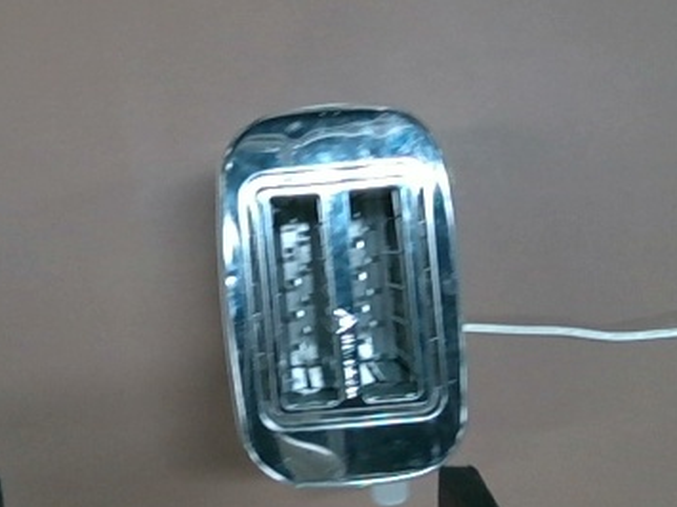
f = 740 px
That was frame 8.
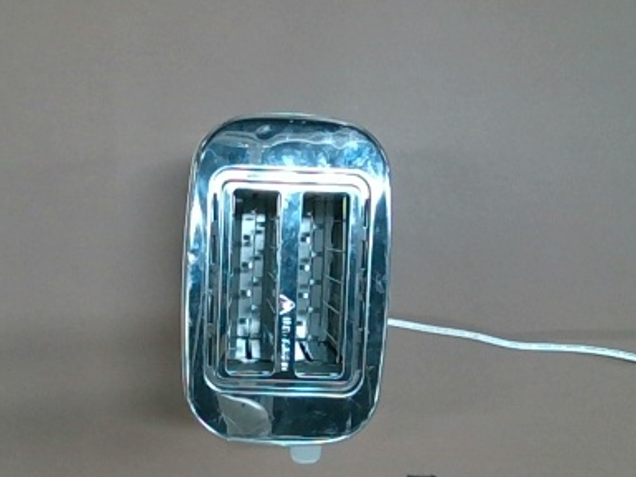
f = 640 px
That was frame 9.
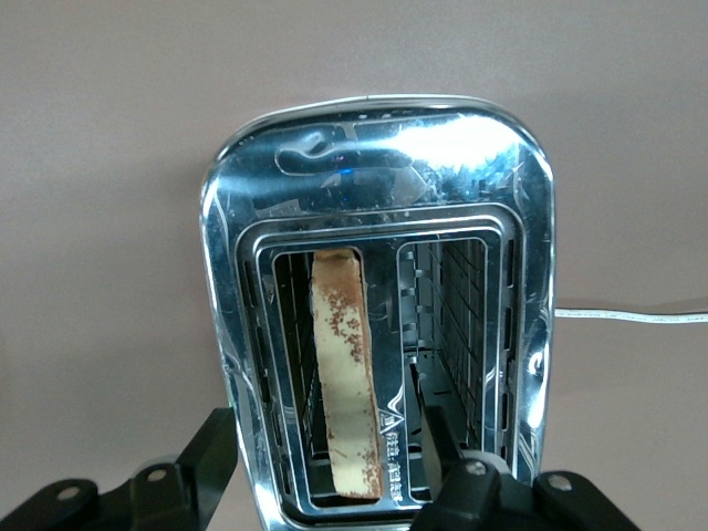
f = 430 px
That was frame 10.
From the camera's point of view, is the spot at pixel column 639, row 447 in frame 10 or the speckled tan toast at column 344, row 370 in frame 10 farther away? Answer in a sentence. The spot at pixel column 639, row 447 in frame 10 is deeper.
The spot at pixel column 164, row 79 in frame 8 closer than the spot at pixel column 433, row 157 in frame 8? no
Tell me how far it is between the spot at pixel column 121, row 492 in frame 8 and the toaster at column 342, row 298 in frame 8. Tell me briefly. Roughly 31.3 cm in a straight line.
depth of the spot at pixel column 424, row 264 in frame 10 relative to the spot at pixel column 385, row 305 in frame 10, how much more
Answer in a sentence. The spot at pixel column 424, row 264 in frame 10 is farther by 16.7 cm.
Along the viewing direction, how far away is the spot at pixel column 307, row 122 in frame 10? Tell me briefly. Looks like 16.4 cm.
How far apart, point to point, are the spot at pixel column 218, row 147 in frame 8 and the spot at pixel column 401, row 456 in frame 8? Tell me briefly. About 31.7 cm, straight-line.
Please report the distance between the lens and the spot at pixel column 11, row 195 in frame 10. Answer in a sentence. That's 34.7 cm.
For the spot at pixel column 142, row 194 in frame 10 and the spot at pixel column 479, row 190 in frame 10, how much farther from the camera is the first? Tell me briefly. By about 18.0 cm.
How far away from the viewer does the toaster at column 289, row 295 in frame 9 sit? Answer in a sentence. It's 48.2 cm away.
